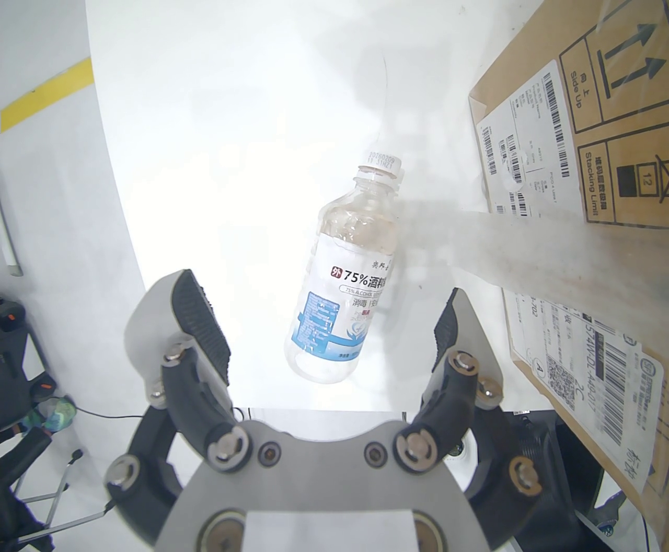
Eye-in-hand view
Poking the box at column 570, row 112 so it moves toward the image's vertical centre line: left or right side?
right

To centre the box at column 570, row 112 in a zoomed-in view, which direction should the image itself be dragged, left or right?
left

